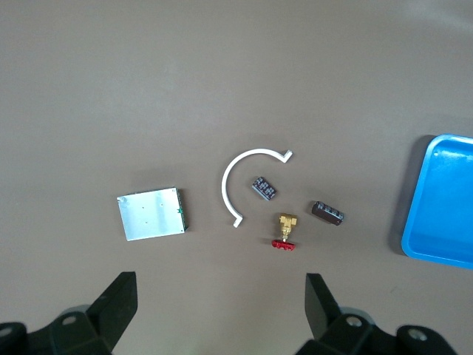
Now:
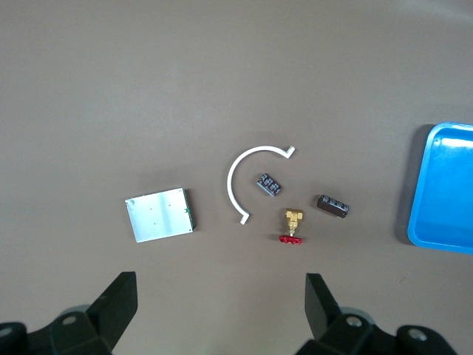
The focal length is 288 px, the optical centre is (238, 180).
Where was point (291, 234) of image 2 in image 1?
[284, 240]
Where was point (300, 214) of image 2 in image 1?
[294, 220]
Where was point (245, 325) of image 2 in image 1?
[234, 327]
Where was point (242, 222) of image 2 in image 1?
[234, 225]
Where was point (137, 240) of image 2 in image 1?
[128, 239]
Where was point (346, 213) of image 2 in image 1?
[340, 221]
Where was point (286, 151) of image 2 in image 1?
[283, 155]
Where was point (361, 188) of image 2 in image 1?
[357, 197]
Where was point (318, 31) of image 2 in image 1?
[322, 34]
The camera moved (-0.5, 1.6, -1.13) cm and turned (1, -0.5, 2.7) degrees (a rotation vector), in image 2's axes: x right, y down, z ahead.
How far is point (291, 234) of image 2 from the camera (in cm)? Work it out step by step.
Same point in image 1: (284, 240)
Lens distortion: small
Corrected for the turn = (284, 240) rotated by (-1, 0.5, -2.7) degrees = (290, 243)
Shift in y = 243 - 234 = 9 px, too small to triangulate
Depth by eye ~ 62.2 cm
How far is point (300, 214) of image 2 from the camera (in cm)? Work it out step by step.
Same point in image 1: (294, 220)
Lens distortion: small
Corrected for the turn = (294, 220) rotated by (-1, 0.5, -2.7) degrees = (299, 222)
Shift in y = 222 - 214 = 8 px, too small to triangulate
Depth by eye ~ 61.8 cm
